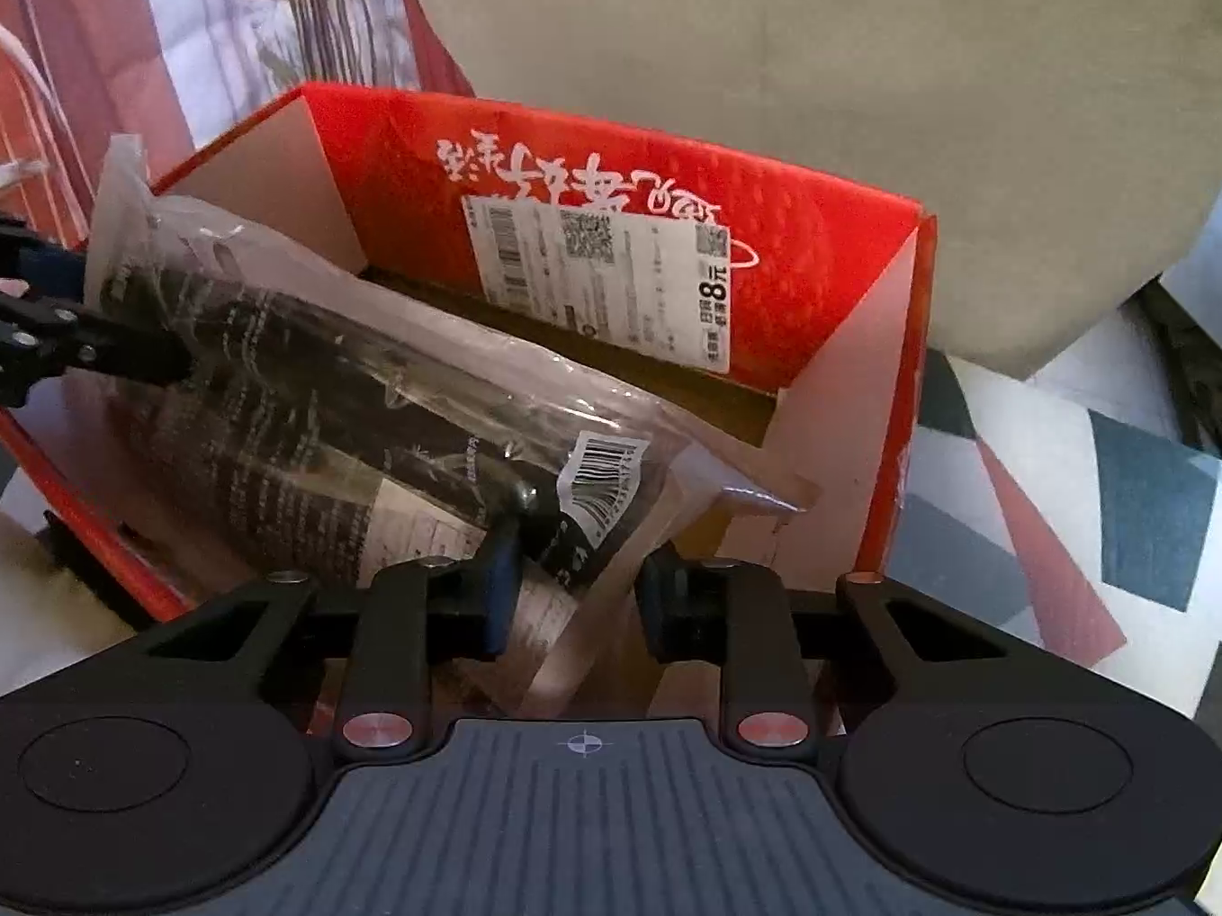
(1) In camera terms, the target is the barcode label seen at column 596, row 483: what left/right, up/down and forward/back move should the box seen at column 776, row 288 make to get there? Answer in cm.
Solution: Left: 7.5 cm, down: 5.6 cm, back: 12.4 cm.
(2) Hey, quick question: would the barcode label be narrow enough for the gripper if the fingers open to 3 cm?
Solution: Yes.
